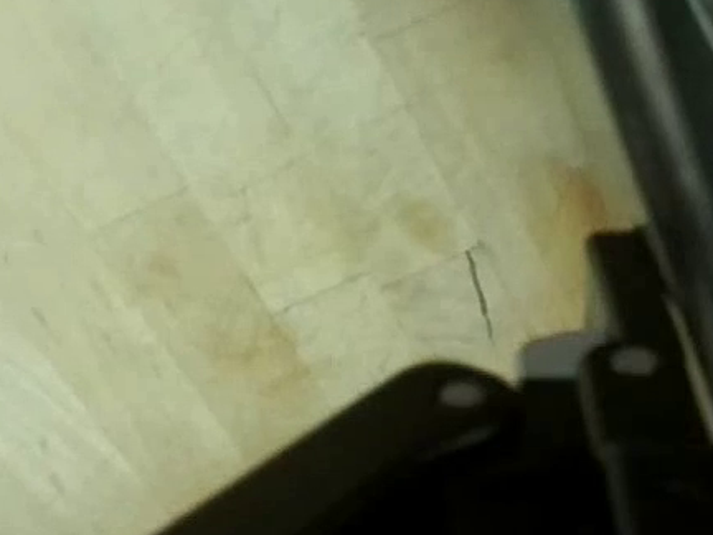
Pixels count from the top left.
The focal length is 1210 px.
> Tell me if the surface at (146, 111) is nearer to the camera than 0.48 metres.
Yes.
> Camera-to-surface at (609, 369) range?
0.125 metres.
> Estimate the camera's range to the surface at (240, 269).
0.256 metres.
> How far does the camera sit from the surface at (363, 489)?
0.105 metres.
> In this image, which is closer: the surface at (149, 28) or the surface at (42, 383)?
The surface at (149, 28).
